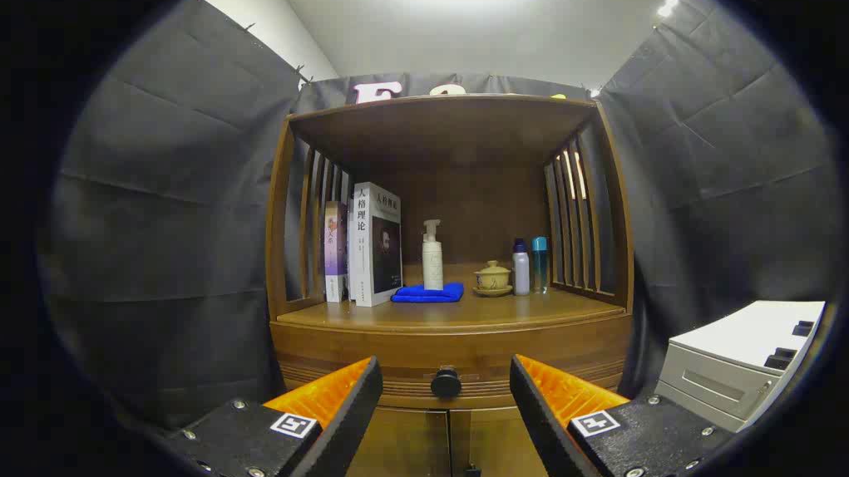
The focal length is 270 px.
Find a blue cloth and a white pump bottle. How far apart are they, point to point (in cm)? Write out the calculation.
Blue cloth: at (412, 293), depth ~ 53.8 cm
White pump bottle: at (431, 248), depth ~ 59.5 cm
Offset in the image plane ~ 11.0 cm
Depth offset = 59.5 - 53.8 = 5.7 cm
Straight-line distance = sqrt(offset in the image plane**2 + depth offset**2) = sqrt(11.0**2 + 5.7**2) = 12.4 cm
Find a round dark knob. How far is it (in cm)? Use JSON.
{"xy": [446, 385], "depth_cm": 28.7}
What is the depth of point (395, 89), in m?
1.238
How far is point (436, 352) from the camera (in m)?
0.329
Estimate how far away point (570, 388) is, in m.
0.098
